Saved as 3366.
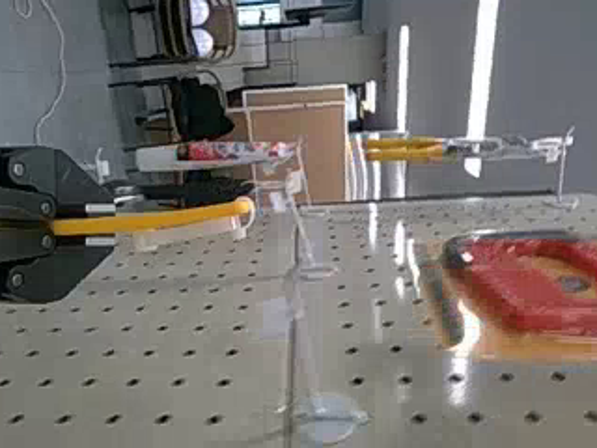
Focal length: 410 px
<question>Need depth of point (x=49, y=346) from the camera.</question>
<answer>About 28.7 cm.</answer>
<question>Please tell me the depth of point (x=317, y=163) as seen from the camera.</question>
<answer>About 359.0 cm.</answer>
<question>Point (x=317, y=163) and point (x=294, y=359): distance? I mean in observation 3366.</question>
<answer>About 338.1 cm.</answer>
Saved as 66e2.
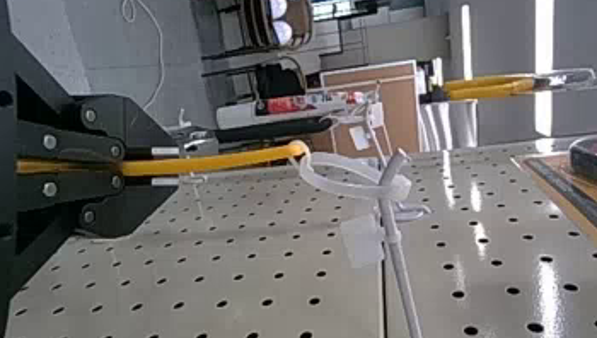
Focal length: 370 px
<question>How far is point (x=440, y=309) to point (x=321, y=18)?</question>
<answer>About 556.9 cm.</answer>
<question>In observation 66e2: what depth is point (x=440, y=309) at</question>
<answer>About 19.0 cm.</answer>
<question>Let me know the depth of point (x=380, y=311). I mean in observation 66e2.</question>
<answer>About 20.0 cm.</answer>
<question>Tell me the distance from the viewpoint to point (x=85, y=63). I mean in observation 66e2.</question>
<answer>About 190.5 cm.</answer>
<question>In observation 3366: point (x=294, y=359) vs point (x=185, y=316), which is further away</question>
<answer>Point (x=185, y=316).</answer>
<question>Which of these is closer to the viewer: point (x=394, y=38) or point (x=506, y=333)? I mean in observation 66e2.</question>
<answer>Point (x=506, y=333).</answer>
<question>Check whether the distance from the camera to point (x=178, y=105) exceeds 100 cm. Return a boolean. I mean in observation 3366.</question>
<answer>True</answer>
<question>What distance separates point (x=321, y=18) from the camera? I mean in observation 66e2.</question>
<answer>About 527.9 cm.</answer>
